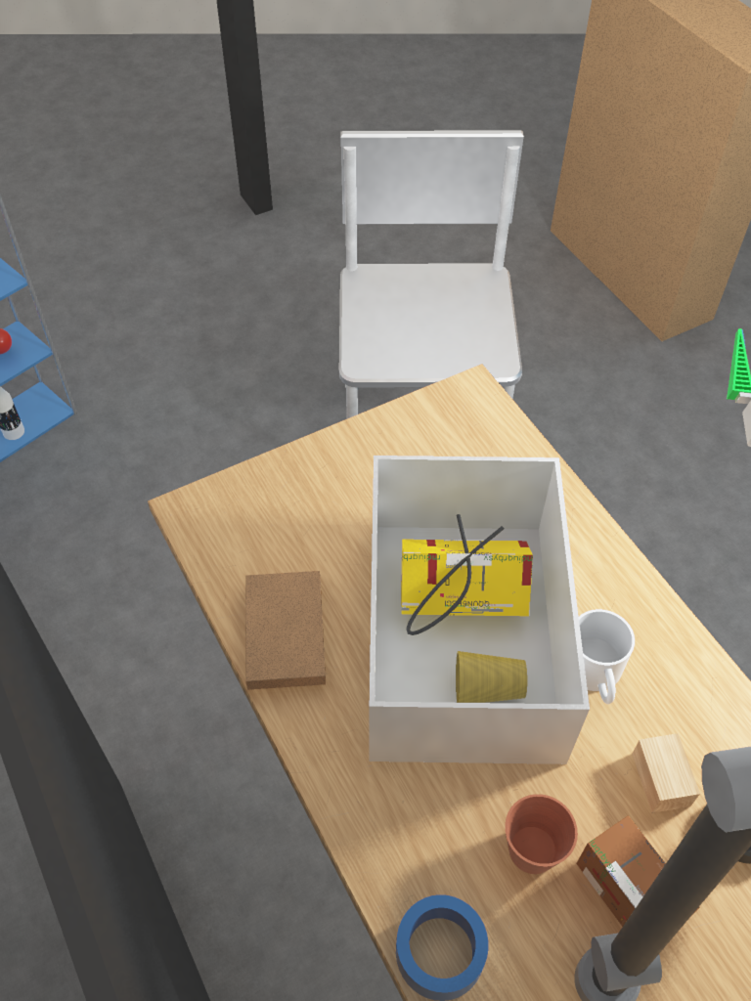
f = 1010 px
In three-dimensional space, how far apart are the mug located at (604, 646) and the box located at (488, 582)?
0.19 m
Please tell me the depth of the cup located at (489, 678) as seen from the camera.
1.32 m
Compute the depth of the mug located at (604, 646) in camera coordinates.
1.42 m
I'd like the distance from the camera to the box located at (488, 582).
1.40 m
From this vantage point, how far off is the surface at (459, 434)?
1.66 m
